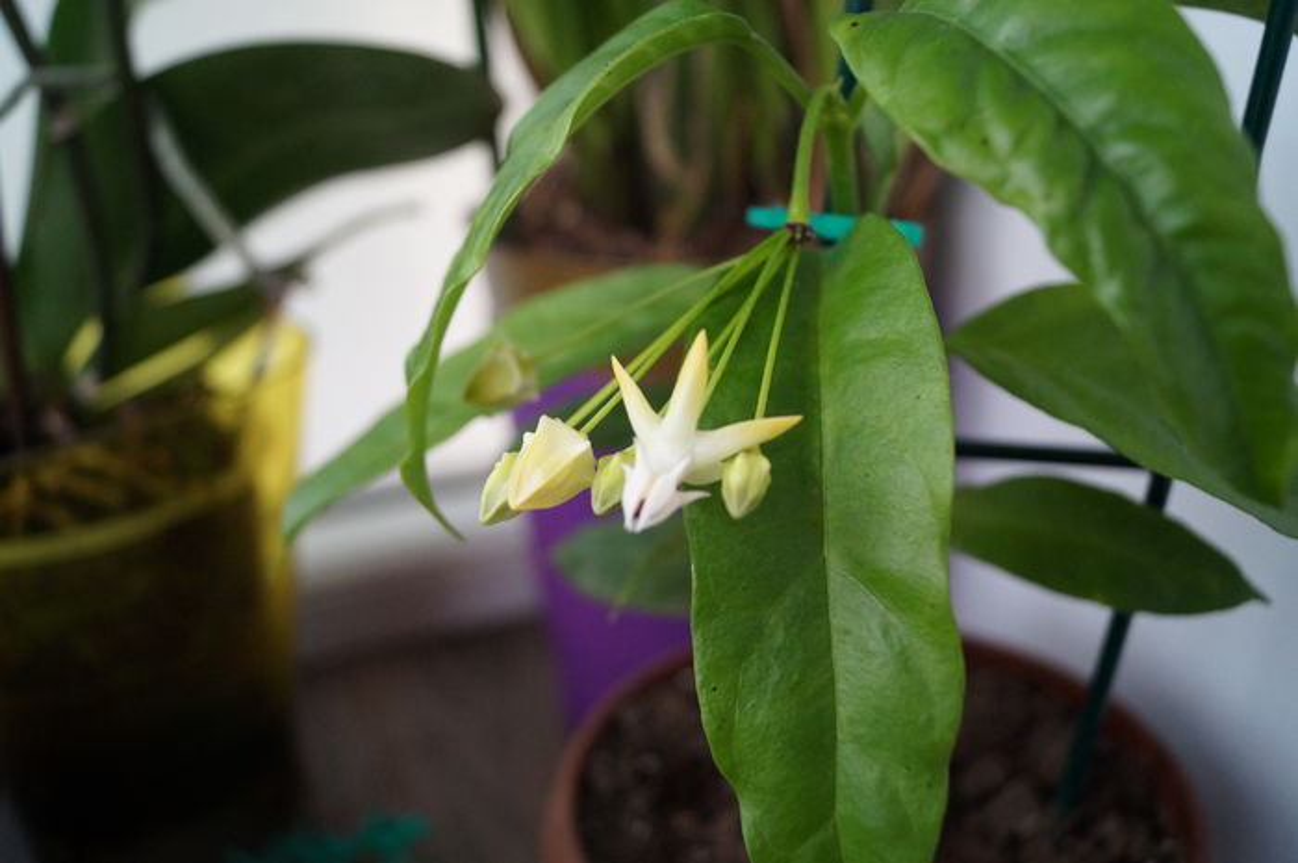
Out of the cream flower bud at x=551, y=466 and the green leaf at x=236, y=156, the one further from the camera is the green leaf.
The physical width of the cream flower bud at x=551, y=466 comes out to 1.2 centimetres.
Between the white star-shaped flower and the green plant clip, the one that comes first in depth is the white star-shaped flower.
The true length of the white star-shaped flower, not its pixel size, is 3.4 centimetres.
